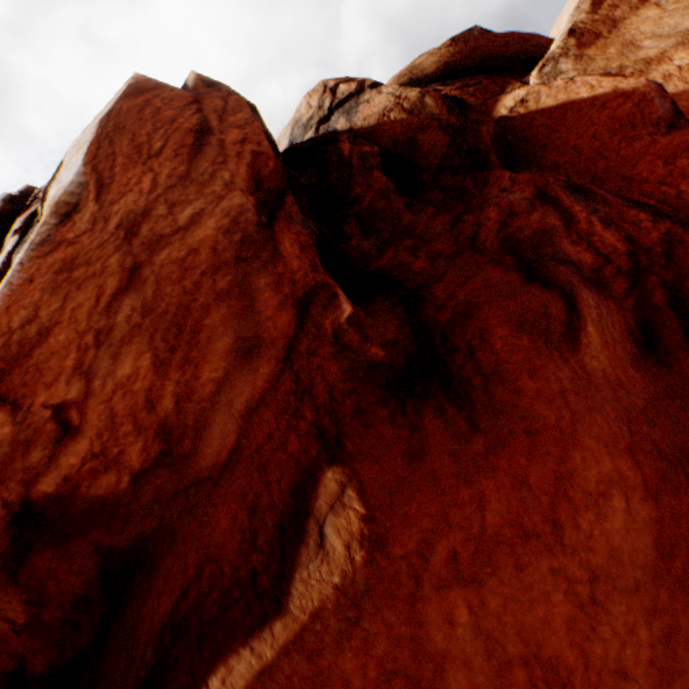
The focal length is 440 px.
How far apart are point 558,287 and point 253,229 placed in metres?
2.17

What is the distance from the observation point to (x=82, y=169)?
12.0ft

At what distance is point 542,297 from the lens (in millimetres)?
2720

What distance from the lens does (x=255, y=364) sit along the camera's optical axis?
9.19ft

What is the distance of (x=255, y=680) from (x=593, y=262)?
355cm

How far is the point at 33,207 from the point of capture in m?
5.89

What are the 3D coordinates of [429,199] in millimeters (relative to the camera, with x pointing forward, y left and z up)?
(5450, -1053, 1775)

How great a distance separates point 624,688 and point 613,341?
1.93 m

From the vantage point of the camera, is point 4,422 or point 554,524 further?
point 4,422

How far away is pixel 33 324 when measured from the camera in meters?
3.05

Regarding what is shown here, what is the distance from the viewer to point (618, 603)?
5.87 feet

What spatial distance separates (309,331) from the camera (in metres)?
2.88

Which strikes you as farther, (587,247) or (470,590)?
(587,247)

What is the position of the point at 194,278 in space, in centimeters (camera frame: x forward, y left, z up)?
(309, 105, 46)

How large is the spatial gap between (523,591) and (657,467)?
3.25 ft

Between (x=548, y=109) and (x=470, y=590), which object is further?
(x=548, y=109)

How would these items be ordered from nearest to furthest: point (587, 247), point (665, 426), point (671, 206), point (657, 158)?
point (665, 426) → point (587, 247) → point (671, 206) → point (657, 158)

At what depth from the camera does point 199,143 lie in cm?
375

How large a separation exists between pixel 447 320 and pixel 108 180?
2.90m

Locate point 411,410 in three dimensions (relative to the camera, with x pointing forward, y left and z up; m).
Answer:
(2.29, -0.36, -0.35)

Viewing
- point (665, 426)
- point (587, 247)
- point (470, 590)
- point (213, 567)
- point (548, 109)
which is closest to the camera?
point (470, 590)

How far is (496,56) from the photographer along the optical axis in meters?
15.1

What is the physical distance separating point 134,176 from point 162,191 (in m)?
0.30
